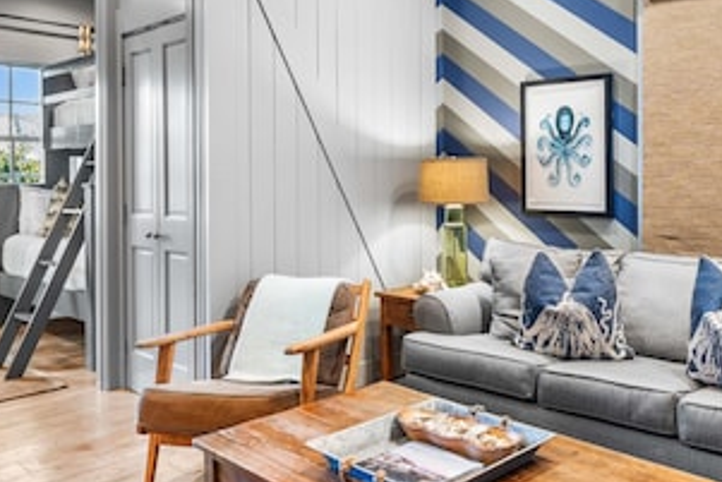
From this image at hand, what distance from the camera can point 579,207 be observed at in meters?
3.80

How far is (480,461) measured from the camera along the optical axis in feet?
6.40

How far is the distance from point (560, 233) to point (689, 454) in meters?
1.76

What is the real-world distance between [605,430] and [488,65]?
242 cm

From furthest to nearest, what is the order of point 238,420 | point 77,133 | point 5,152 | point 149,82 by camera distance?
point 5,152
point 77,133
point 149,82
point 238,420

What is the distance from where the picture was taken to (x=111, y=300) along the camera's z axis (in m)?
4.65

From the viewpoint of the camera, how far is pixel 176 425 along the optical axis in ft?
9.69

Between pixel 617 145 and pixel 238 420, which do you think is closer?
pixel 238 420

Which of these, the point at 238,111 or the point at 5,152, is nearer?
the point at 238,111

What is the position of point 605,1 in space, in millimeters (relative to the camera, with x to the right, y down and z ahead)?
(1311, -1291, 3580)

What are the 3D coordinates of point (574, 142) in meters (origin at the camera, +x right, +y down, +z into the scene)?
(1.18, -0.54, 3.77)

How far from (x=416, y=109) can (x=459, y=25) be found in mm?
606

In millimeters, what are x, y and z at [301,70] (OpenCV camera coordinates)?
(-303, -929, 3932)

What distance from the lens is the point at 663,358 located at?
2886mm

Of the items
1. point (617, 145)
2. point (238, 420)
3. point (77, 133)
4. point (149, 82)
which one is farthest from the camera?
point (77, 133)

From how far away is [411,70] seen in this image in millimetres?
4446

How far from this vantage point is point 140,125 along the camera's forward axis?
4476mm

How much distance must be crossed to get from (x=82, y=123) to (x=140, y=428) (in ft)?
11.2

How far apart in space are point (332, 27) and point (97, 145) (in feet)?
5.35

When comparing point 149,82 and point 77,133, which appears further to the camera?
point 77,133

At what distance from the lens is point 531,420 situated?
2888 mm

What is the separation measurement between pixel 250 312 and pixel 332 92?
1360mm

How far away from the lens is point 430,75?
456cm
